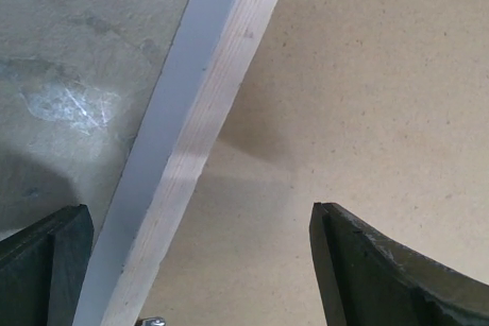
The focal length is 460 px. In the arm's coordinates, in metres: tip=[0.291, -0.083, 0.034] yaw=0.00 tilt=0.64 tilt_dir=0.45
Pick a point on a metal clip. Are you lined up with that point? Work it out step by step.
Metal clip: at (148, 325)
Spot straight below the gripper: (167, 175)
Gap right in the image ≈ -0.014 m
Gap up in the image ≈ -0.078 m
Image right, in the arm's axes = (cos(yaw), sin(yaw)) = (cos(0.00), sin(0.00)) = (1.000, 0.000)
Image up, in the arm's axes = (-sin(yaw), cos(yaw)) = (0.000, 1.000)
Move = gap right · image right + gap up · image up = -0.014 · (1.000, 0.000) + (-0.078) · (0.000, 1.000) = (-0.014, -0.078) m
New position = tip + move = (0.291, -0.083) + (-0.014, -0.078) = (0.277, -0.161) m
Length of the move = √((-0.014)² + (-0.078)²) = 0.079 m
Lined up (within 0.02 m)? 0.079 ≥ 0.02, so no
